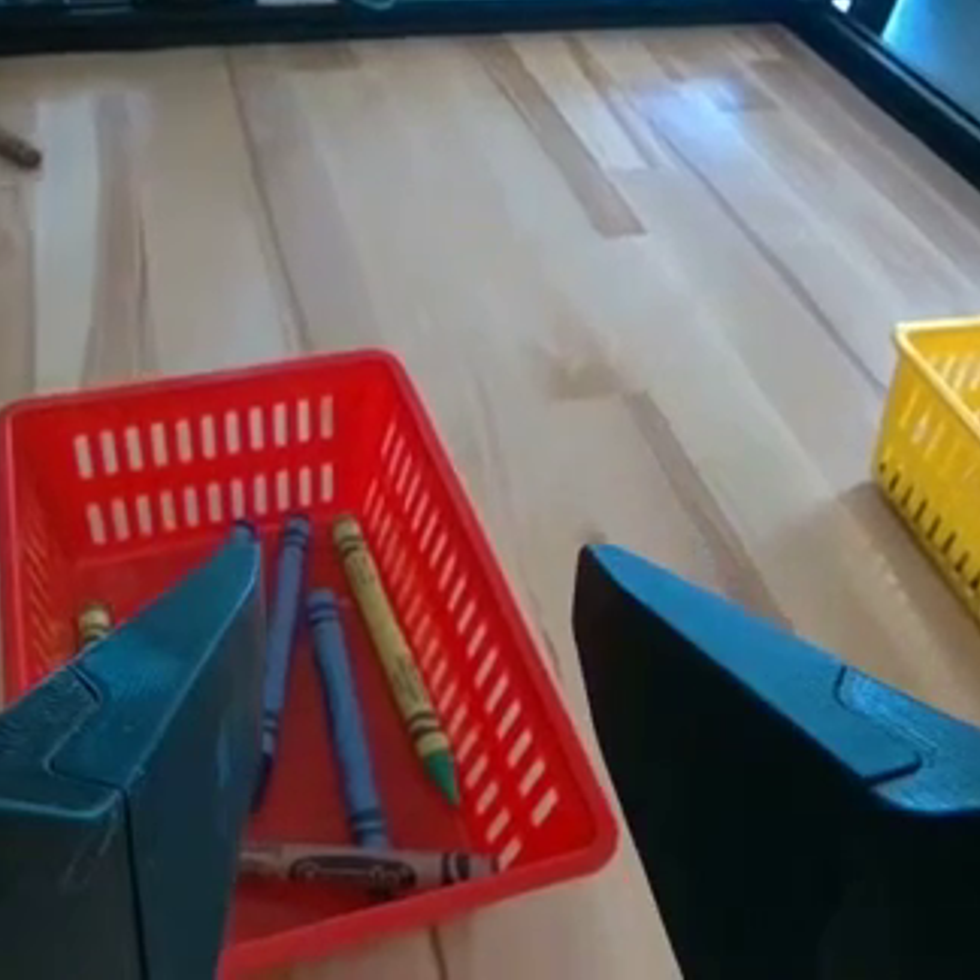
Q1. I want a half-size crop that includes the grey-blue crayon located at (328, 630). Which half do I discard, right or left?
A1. Right

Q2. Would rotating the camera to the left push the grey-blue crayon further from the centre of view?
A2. No

